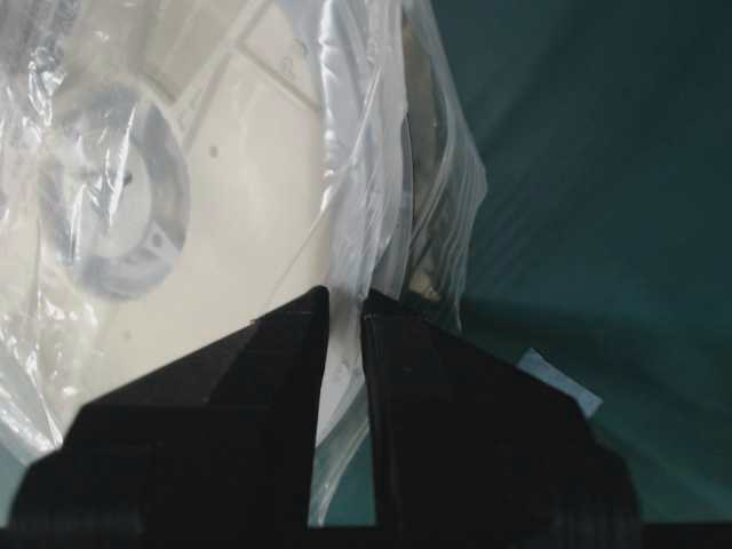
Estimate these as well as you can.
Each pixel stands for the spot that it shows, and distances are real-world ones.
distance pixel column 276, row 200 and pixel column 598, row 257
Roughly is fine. ~80 mm
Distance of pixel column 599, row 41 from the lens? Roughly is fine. ~137 mm
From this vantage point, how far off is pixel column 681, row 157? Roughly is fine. ~134 mm
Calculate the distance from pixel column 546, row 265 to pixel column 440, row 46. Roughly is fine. ~54 mm
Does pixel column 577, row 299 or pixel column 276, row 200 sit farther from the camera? pixel column 276, row 200
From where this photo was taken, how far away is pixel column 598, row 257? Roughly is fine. ~144 mm
